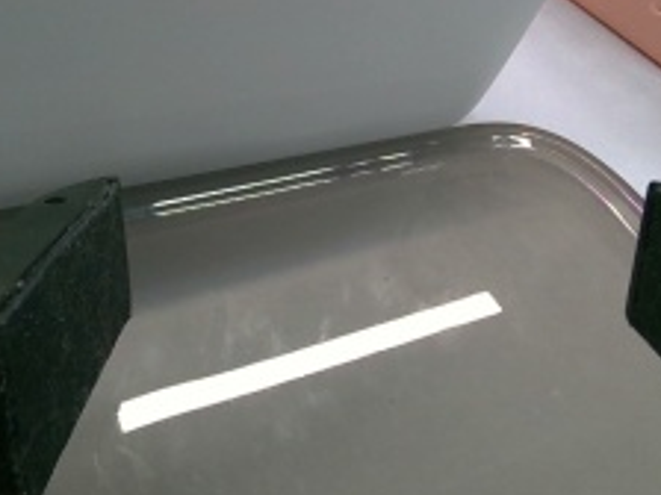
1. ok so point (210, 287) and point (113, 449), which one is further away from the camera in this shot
point (210, 287)
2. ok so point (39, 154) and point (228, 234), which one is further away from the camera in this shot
point (228, 234)
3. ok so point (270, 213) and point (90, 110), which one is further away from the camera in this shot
point (270, 213)
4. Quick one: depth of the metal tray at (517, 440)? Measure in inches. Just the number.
5.3
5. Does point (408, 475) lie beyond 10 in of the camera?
no
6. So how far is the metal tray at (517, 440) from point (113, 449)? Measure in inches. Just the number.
3.1
